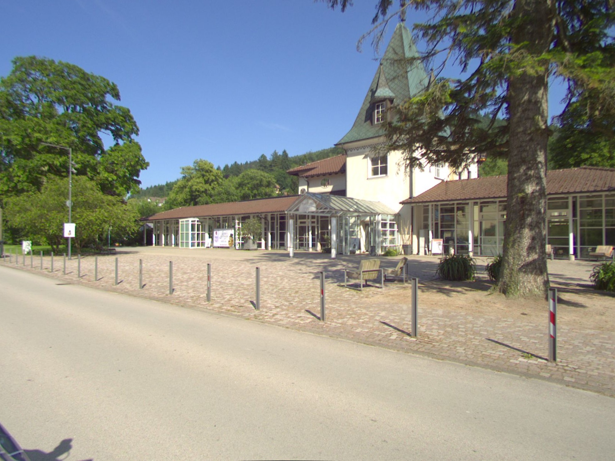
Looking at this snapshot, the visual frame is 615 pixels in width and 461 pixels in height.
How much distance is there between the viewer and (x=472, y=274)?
38.8 feet

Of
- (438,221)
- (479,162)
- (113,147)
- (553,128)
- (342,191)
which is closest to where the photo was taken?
(553,128)

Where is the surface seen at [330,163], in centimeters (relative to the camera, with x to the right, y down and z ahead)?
(234, -678, 3980)

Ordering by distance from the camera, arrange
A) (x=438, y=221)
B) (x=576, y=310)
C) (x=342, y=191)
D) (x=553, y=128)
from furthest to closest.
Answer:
(x=342, y=191) > (x=438, y=221) > (x=553, y=128) > (x=576, y=310)

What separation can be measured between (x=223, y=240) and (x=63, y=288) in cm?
2640

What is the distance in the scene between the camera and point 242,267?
17357 millimetres

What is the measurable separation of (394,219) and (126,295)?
1934 cm

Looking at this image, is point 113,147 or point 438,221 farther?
point 113,147

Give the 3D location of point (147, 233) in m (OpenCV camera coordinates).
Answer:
(-22.41, 0.42, 52.67)

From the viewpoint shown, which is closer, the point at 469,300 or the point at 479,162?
the point at 469,300

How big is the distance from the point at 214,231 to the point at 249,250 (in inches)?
322

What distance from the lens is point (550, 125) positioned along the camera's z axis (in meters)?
8.93

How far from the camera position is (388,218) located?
979 inches

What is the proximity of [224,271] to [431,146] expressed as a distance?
930cm

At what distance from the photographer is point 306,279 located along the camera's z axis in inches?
498

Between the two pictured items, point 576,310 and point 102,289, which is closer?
point 576,310

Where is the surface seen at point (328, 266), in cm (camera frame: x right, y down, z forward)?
(90, 155, 1699)

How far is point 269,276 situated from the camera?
13.7 m

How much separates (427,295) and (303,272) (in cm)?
635

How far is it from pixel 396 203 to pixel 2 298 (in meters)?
22.0

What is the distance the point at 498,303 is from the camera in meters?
8.20

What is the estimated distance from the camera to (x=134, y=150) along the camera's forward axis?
4257 centimetres

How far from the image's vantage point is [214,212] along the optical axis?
4052cm
